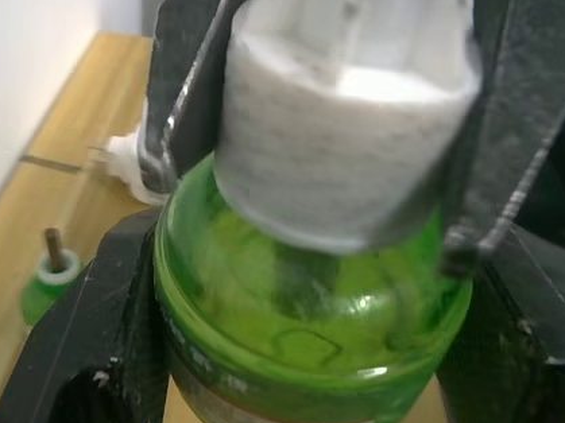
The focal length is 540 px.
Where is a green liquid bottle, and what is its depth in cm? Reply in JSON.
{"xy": [304, 357], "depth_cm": 5.9}
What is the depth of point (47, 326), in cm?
6.4
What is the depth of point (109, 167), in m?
0.407
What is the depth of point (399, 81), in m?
0.050
